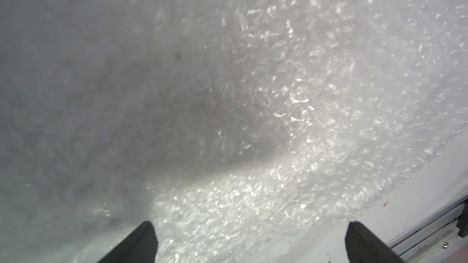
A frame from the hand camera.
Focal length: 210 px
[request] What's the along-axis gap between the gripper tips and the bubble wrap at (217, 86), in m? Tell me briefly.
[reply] Around 0.024 m forward.
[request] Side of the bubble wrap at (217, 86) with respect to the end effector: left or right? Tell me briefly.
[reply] left
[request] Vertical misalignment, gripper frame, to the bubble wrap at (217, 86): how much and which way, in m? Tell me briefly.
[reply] Around 0.058 m up, I think.
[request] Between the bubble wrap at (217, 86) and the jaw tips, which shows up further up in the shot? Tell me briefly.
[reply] In the shot, the bubble wrap at (217, 86) appears further up.
